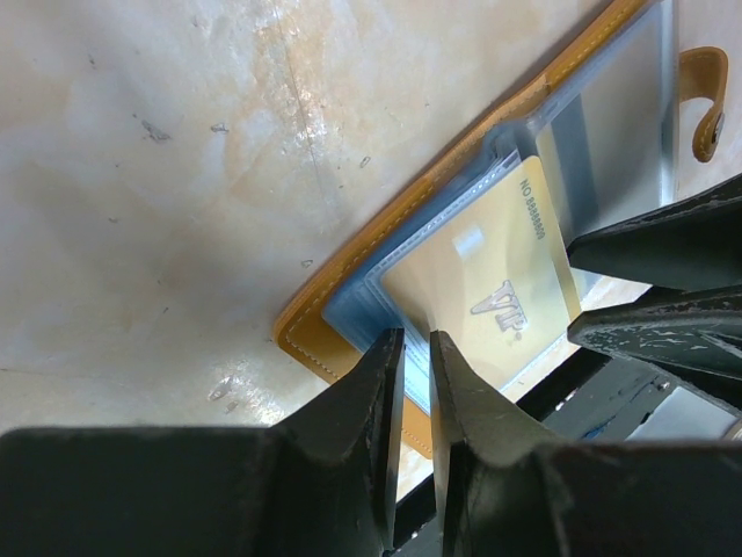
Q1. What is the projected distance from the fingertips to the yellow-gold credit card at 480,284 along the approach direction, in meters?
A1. The yellow-gold credit card at 480,284 is 0.014 meters ahead.

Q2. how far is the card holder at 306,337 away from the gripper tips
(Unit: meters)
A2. Approximately 0.033 meters.

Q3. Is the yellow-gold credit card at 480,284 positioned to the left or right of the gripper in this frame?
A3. Looks like right.

